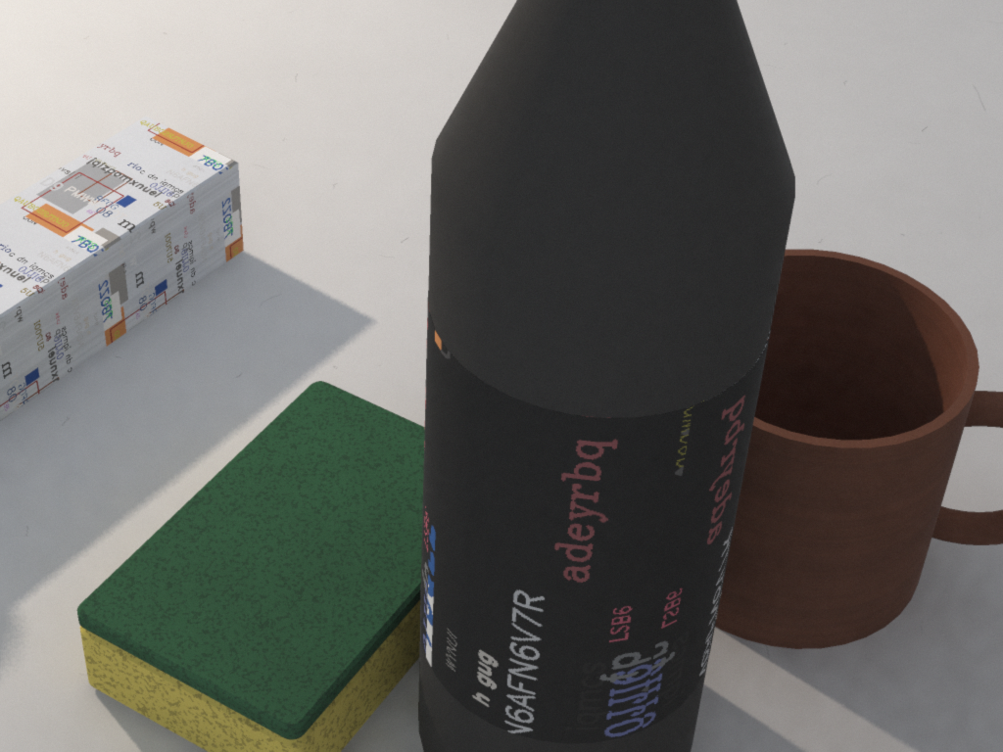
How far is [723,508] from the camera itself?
1.375ft

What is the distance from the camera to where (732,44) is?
0.350m

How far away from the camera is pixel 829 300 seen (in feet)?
1.791

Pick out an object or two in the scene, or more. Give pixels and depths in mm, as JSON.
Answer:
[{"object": "sponge", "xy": [275, 587], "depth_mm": 496}]

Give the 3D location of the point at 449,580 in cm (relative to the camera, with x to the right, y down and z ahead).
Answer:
(-1.2, 4.9, 43.6)

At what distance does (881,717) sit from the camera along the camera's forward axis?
513 millimetres

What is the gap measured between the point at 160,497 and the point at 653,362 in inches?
9.42

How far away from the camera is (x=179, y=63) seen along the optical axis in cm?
74.4

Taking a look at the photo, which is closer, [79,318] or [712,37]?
[712,37]

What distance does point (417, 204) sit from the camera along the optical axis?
26.80 inches

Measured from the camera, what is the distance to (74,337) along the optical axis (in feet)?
1.957

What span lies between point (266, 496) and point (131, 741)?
7.7 centimetres

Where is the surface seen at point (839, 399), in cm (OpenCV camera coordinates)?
(10.5, 0.7, 56.8)

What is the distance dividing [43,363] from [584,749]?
0.236 metres

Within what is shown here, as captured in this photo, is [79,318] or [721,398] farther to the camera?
[79,318]

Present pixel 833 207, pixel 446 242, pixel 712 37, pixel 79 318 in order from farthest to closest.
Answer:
pixel 833 207 → pixel 79 318 → pixel 446 242 → pixel 712 37

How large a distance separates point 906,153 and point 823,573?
10.41 inches

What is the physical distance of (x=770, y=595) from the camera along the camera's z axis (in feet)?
1.695
